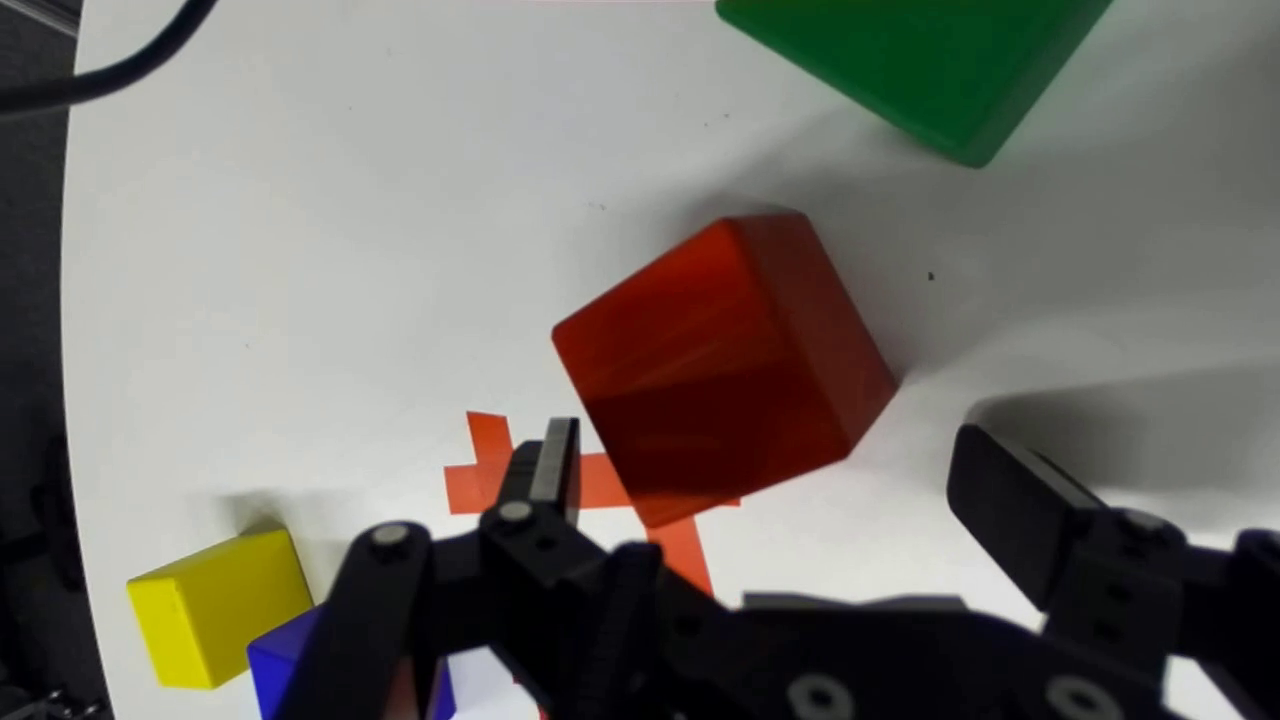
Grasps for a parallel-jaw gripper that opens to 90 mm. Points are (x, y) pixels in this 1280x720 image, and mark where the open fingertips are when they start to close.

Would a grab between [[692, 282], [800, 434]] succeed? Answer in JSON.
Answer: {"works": false, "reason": "too_narrow"}

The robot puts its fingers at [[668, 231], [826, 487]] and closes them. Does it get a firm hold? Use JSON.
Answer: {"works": true}

